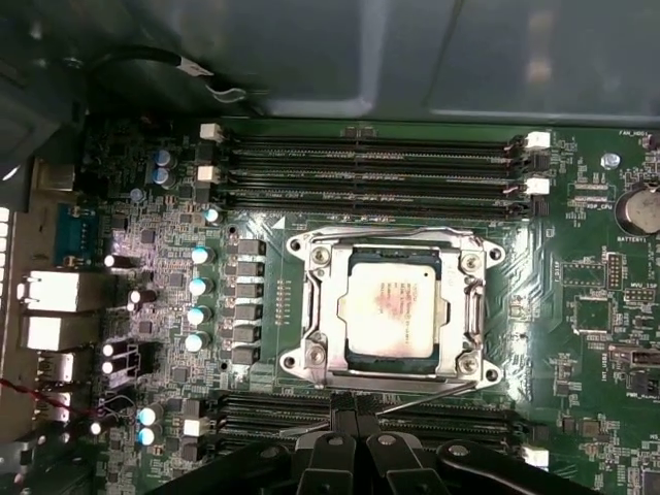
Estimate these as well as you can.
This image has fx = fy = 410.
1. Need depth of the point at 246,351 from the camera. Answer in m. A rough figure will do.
roughly 0.19 m
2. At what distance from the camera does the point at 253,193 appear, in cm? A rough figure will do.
roughly 20 cm
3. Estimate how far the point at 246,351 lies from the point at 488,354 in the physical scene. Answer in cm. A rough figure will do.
roughly 11 cm
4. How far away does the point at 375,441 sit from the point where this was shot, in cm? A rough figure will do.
roughly 11 cm
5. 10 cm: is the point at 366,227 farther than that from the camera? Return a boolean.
true
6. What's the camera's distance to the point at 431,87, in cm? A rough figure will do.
roughly 17 cm
